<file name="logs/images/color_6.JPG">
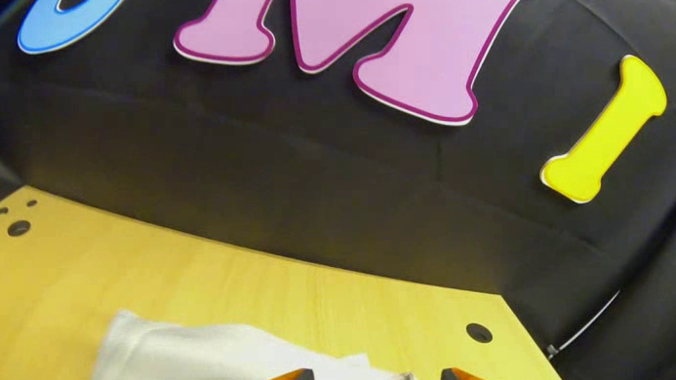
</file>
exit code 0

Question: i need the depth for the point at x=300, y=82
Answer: Estimated at 32.2 centimeters.

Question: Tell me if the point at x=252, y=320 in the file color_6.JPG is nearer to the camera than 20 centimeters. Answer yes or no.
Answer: No.

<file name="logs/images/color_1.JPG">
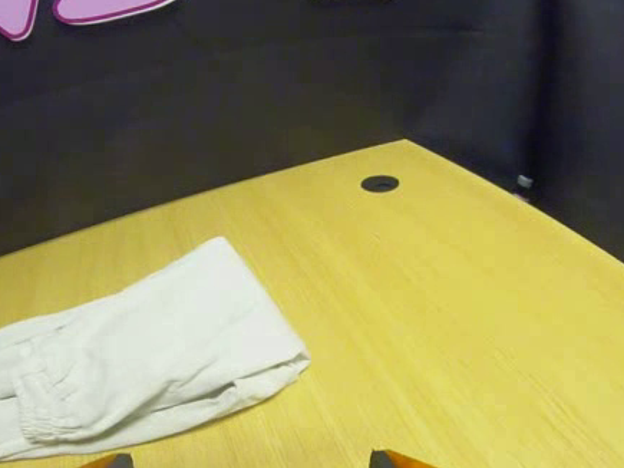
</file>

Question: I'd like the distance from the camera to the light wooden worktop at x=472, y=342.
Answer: 38.3 centimeters or so.

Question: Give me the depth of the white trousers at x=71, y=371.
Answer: It's about 32.3 centimeters away.

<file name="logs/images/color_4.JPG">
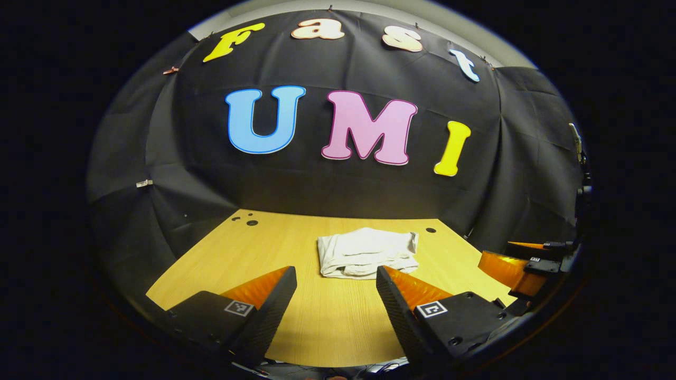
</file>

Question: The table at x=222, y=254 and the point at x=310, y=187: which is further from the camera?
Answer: The point at x=310, y=187 sits farther back.

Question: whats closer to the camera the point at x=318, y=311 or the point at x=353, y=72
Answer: The point at x=318, y=311 is closer to the camera.

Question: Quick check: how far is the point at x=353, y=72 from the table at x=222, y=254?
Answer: About 87.3 centimeters, straight-line.

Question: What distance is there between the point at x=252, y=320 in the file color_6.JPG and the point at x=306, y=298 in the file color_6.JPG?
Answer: It's about 9.9 centimeters.

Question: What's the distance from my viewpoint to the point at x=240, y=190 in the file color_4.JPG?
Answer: 71.3 centimeters.

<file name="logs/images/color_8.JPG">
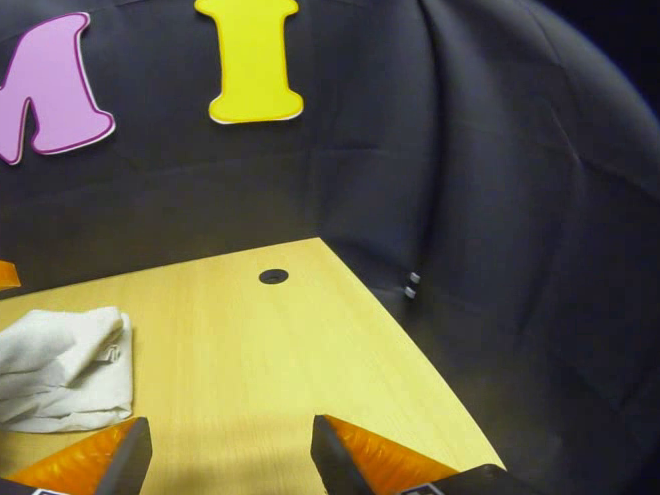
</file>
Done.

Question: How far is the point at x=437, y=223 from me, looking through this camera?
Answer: It's roughly 66.5 centimeters from the lens.

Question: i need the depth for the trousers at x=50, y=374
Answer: About 25.1 centimeters from the camera.

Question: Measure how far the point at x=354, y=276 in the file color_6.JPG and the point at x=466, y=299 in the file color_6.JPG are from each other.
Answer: I'd say 23.5 centimeters.

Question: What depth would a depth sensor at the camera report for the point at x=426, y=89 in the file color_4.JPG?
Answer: Approximately 49.5 centimeters.

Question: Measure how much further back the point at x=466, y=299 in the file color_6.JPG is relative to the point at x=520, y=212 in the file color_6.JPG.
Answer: The point at x=466, y=299 in the file color_6.JPG is 12.1 centimeters farther back.

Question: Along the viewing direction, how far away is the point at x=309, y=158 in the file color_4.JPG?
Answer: It's 64.7 centimeters away.

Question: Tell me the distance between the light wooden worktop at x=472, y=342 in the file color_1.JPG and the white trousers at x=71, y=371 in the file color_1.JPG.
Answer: Looks like 34.8 centimeters.

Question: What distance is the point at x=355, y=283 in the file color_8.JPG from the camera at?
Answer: The camera is 55.5 centimeters from the point at x=355, y=283 in the file color_8.JPG.

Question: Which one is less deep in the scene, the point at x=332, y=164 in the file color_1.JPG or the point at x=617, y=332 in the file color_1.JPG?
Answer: The point at x=617, y=332 in the file color_1.JPG is closer to the camera.

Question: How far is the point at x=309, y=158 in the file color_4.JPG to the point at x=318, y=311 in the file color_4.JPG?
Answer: I get 58.4 centimeters.

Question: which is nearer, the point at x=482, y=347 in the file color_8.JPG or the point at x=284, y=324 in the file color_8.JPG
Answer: The point at x=284, y=324 in the file color_8.JPG sits closer.

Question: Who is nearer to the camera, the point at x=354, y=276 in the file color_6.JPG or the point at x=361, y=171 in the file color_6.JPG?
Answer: The point at x=361, y=171 in the file color_6.JPG is nearer.

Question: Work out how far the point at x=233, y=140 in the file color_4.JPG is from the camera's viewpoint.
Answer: That's 57.9 centimeters.

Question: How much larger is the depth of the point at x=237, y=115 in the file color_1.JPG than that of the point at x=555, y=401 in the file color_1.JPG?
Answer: Estimated 30.7 centimeters.

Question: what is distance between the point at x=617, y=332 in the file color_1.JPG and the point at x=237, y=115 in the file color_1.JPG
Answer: My estimate is 55.2 centimeters.

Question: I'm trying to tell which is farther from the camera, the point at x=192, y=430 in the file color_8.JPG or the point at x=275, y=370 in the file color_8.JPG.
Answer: The more distant is the point at x=275, y=370 in the file color_8.JPG.

